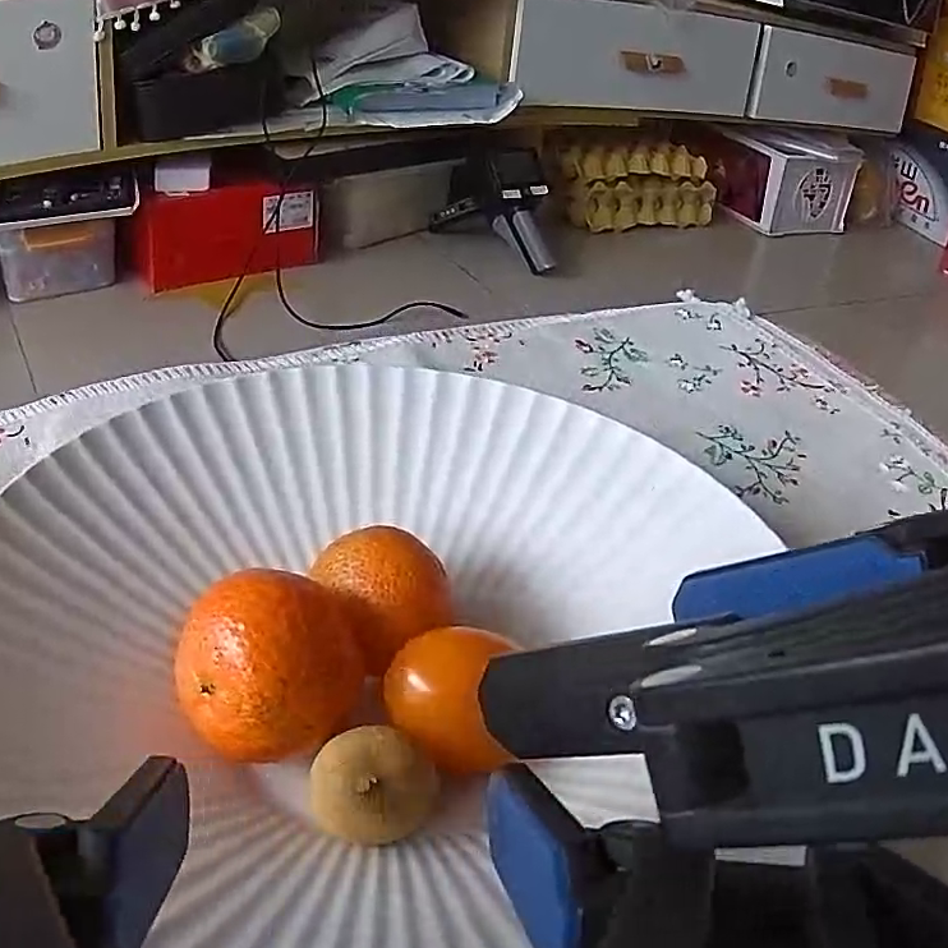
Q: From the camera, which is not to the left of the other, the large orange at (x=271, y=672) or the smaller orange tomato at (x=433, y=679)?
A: the smaller orange tomato
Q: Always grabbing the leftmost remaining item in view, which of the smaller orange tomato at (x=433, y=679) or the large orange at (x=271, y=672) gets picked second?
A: the smaller orange tomato
